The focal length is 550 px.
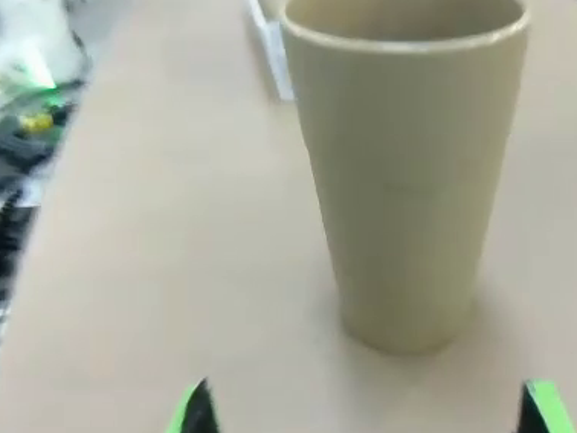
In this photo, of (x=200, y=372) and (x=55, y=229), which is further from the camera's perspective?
(x=55, y=229)

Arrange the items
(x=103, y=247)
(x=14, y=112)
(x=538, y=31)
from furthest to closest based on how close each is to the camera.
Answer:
(x=14, y=112), (x=538, y=31), (x=103, y=247)

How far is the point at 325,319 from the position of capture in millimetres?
277

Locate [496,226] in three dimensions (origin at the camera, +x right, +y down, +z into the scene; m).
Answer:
(0.122, 0.006, 0.309)

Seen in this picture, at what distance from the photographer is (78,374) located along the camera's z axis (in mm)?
271

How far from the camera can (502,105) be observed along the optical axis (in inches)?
6.54

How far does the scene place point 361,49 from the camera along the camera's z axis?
0.484 feet

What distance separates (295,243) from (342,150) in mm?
149

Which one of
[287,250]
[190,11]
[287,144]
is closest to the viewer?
[287,250]

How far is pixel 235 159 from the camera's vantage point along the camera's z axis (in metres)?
0.40

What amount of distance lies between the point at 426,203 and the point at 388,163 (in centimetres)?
2.2

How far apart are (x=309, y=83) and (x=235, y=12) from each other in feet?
1.71

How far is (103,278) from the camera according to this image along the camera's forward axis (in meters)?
0.32

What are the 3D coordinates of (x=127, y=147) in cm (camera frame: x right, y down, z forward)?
(-13.1, -5.6, 43.5)

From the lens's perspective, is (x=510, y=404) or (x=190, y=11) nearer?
(x=510, y=404)

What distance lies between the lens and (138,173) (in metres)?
0.40

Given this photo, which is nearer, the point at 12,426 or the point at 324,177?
the point at 324,177

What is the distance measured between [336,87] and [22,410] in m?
0.23

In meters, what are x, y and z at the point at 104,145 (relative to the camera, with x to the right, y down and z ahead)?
(-0.154, -0.059, 0.443)

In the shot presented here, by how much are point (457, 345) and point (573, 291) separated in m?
0.07

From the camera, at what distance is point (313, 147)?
0.20 meters

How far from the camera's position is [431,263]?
0.21m

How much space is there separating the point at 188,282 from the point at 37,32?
704 millimetres
